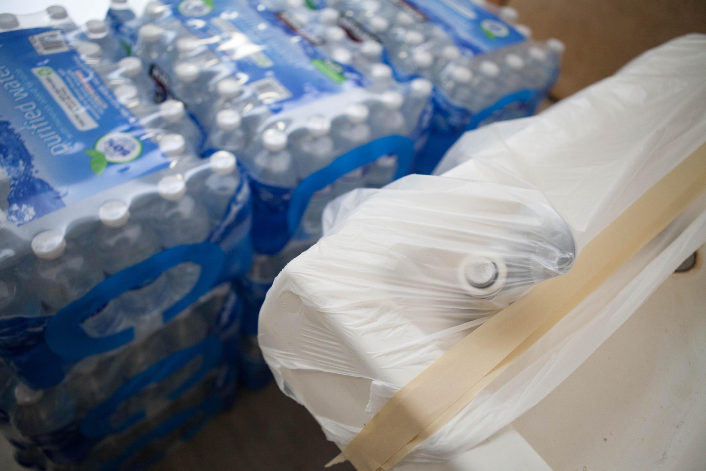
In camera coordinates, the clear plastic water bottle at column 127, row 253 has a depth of 58 cm.
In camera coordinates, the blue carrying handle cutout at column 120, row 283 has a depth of 54 cm.
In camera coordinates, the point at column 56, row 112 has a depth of 59 cm.
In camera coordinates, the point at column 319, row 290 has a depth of 42 cm.
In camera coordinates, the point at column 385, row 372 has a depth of 41 cm.
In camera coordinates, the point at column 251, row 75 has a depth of 71 cm.
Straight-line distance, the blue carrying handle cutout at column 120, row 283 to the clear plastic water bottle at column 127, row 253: 5 cm.
